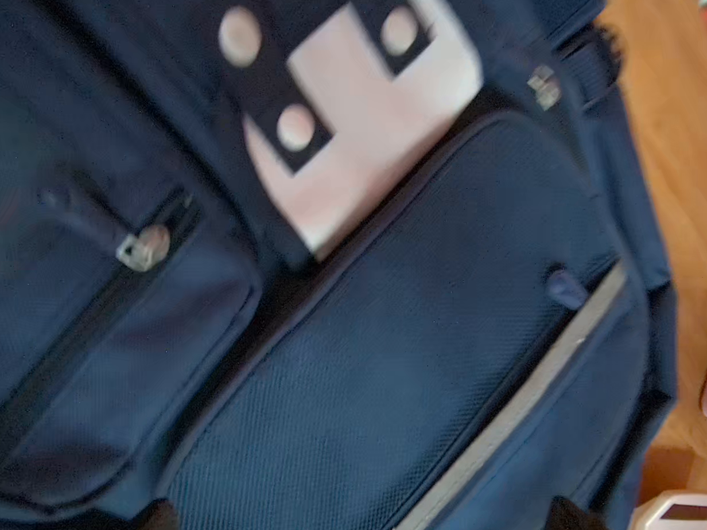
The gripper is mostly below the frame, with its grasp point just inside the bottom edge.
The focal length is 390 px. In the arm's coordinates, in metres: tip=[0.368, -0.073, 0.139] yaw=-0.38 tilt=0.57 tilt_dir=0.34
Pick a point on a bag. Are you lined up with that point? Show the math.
Bag: at (278, 281)
Going straight down, the gripper lands at: (276, 418)
Offset right in the image ≈ 0.003 m
Offset up in the image ≈ 0.052 m
Image right, in the arm's axes = (cos(yaw), sin(yaw)) = (cos(-0.38), sin(-0.38)) = (0.929, -0.371)
Image up, in the arm's axes = (-sin(yaw), cos(yaw)) = (0.371, 0.929)
Move = offset right · image right + offset up · image up = 0.003 · (0.929, -0.371) + 0.052 · (0.371, 0.929) = (0.022, 0.047) m
Target = tip + move = (0.368, -0.073) + (0.022, 0.047) = (0.390, -0.026) m
Length of the move = √(0.022² + 0.047²) = 0.052 m
Lined up (within 0.02 m)? 0.052 ≥ 0.02, so no
